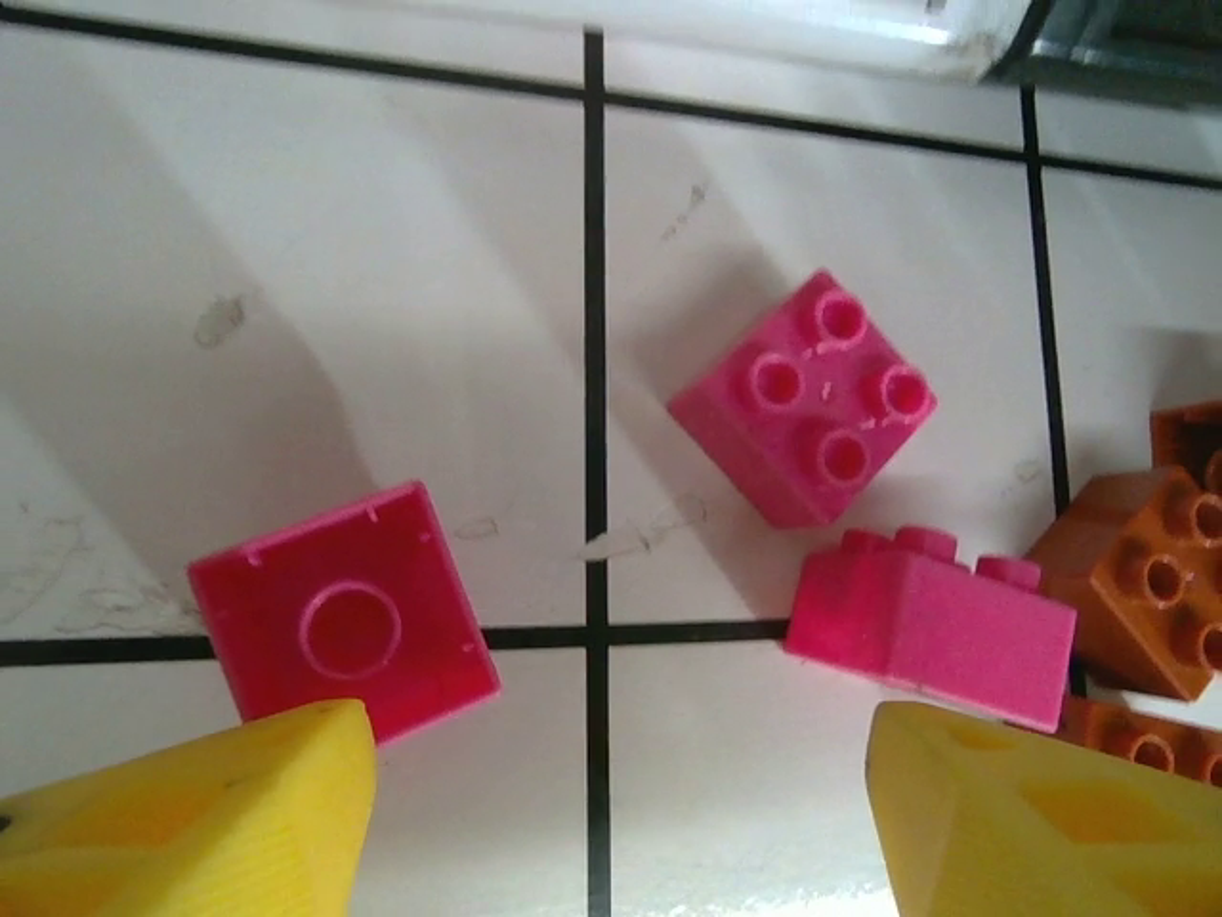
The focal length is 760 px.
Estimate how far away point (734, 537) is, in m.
0.14
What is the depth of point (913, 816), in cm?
8.2
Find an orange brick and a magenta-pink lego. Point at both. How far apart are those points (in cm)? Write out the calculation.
Orange brick: pixel (1131, 554), depth: about 13.5 cm
Magenta-pink lego: pixel (812, 402), depth: about 12.3 cm
Offset across the image: about 6.7 cm
Depth offset = 13.5 - 12.3 = 1.2 cm
Total distance = sqrt(offset across the image^2 + depth offset^2) = sqrt(6.7^2 + 1.2^2) = 6.8 cm
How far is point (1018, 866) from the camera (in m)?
0.06
